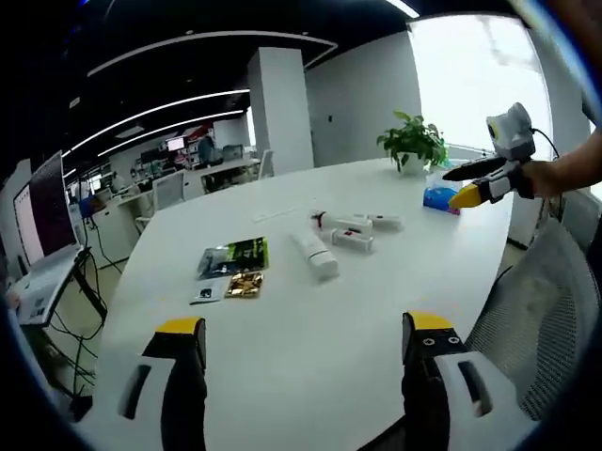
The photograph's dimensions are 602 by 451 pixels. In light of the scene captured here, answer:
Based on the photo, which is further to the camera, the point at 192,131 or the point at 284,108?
the point at 192,131

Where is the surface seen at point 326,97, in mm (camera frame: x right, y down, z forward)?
(424, -2496, 3279)

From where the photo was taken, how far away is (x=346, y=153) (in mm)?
3369

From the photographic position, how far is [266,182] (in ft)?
3.48

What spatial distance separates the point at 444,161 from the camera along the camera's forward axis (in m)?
0.87

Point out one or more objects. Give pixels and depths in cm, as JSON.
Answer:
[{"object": "blue packet", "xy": [440, 198], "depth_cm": 50.9}, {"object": "long tube", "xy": [315, 254], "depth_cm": 35.3}, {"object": "red label", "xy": [353, 241], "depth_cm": 40.1}, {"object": "potted plant", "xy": [414, 141], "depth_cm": 82.5}]

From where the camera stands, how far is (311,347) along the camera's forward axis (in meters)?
0.21

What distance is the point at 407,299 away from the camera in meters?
0.26

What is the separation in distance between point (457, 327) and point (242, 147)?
13.265 ft

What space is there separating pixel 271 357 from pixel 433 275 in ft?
0.96

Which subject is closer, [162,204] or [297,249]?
[297,249]

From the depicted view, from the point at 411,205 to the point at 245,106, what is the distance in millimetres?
6479

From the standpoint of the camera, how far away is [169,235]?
57.3 centimetres

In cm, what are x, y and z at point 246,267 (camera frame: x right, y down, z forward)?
(-11.5, 8.3, 37.8)

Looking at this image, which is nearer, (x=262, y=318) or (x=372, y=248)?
(x=262, y=318)

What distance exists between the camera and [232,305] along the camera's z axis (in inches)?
11.36

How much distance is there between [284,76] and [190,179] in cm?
208.6

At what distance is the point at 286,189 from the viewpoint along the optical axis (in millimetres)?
893
